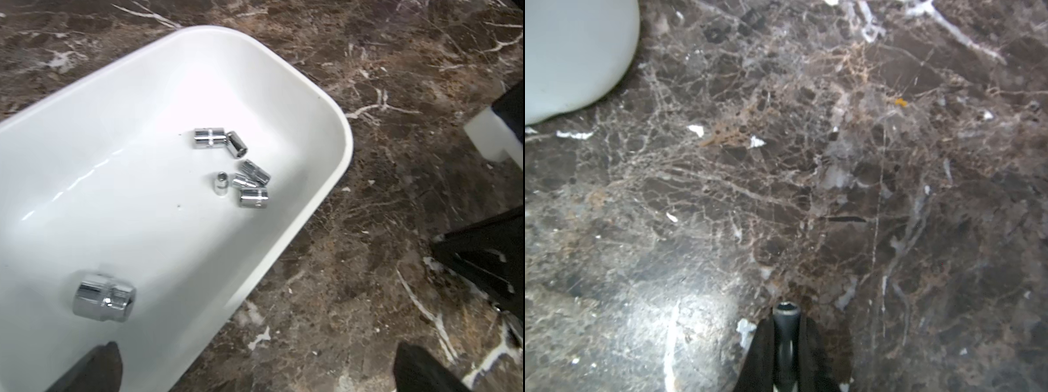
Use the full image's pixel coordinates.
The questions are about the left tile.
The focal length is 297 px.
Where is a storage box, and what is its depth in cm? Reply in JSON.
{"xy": [29, 190], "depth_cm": 19.9}
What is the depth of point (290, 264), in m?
0.23
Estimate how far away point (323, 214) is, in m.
0.26
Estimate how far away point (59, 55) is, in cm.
28.5
